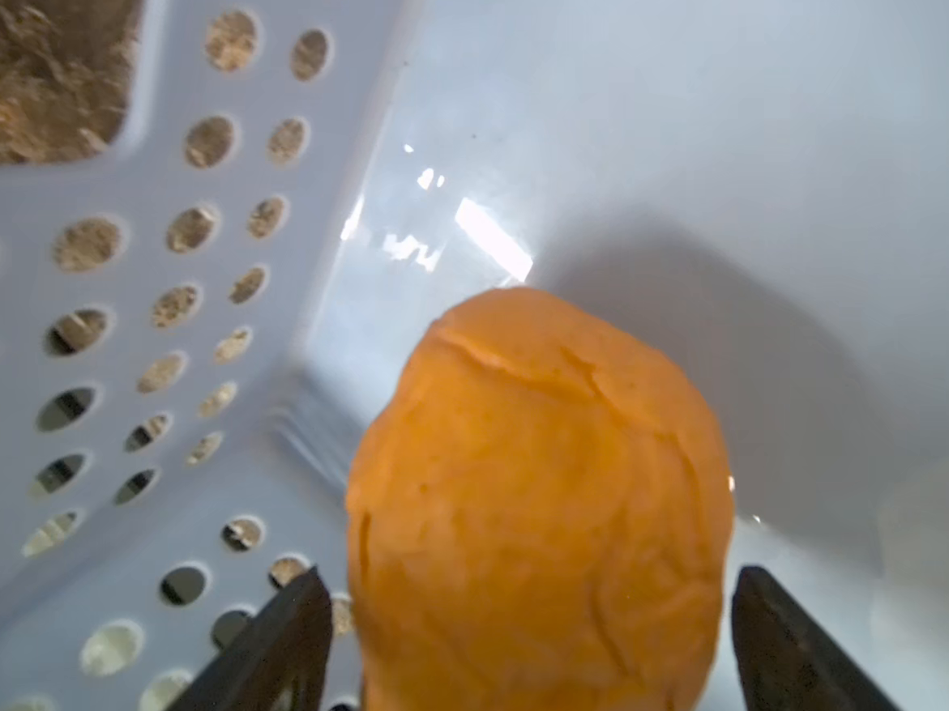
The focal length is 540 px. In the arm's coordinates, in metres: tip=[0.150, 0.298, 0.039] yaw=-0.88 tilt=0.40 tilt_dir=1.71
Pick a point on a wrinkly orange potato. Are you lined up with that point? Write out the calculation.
Wrinkly orange potato: pixel (539, 487)
Where the gripper would land: (531, 600)
Error right in the image ~ 0.006 m
Error up in the image ~ 0.030 m
Image right, in the arm's axes = (cos(yaw), sin(yaw)) = (cos(-0.88), sin(-0.88)) = (0.637, -0.771)
Image up, in the arm's axes = (-sin(yaw), cos(yaw)) = (0.771, 0.637)
Move = error right * image right + error up * image up = 0.006 * (0.637, -0.771) + 0.030 * (0.771, 0.637) = (0.027, 0.014) m
Target = tip + move = (0.150, 0.298) + (0.027, 0.014) = (0.177, 0.312) m
Distance to move = sqrt(0.027**2 + 0.014**2) = 0.030 m
Lined up (within 0.02 m)? 0.030 >= 0.02, so no
